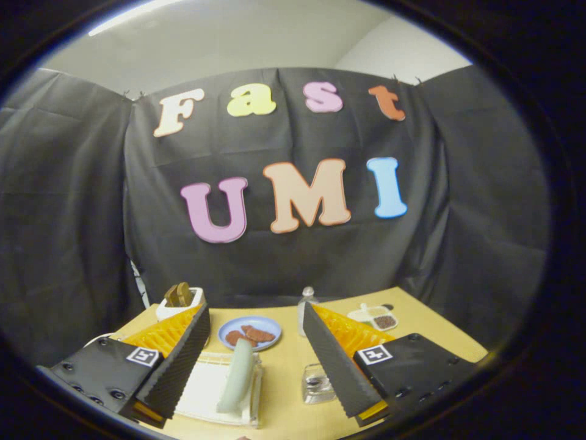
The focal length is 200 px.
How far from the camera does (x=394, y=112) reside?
0.860 m

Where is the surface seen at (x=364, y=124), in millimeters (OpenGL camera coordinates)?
(376, 543, -857)

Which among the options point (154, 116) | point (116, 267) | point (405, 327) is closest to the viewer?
point (405, 327)

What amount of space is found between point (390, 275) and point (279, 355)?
0.670 metres

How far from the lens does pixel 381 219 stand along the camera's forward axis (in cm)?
88.7

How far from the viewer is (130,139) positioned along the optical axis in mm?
740

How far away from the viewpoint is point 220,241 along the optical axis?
0.847 meters

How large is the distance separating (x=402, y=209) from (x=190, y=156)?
3.446ft

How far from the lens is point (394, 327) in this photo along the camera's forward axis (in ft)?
1.668

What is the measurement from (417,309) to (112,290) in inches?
53.86

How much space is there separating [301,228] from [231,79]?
1.008 m

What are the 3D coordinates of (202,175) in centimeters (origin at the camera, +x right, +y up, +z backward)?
(-39.7, 23.8, -81.3)

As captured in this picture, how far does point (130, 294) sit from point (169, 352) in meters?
1.113

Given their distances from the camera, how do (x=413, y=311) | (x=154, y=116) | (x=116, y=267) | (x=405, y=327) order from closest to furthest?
1. (x=405, y=327)
2. (x=413, y=311)
3. (x=116, y=267)
4. (x=154, y=116)

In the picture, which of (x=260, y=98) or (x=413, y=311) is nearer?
(x=413, y=311)

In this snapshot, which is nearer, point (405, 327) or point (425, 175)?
point (405, 327)

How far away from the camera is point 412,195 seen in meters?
0.869

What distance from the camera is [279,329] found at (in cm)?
55.6

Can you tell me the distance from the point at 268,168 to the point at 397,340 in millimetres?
852

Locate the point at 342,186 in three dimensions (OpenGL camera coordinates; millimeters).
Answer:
(224, 174, -871)

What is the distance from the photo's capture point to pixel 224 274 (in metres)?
0.871

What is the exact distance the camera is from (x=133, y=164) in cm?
75.5

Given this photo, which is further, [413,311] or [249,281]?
[249,281]
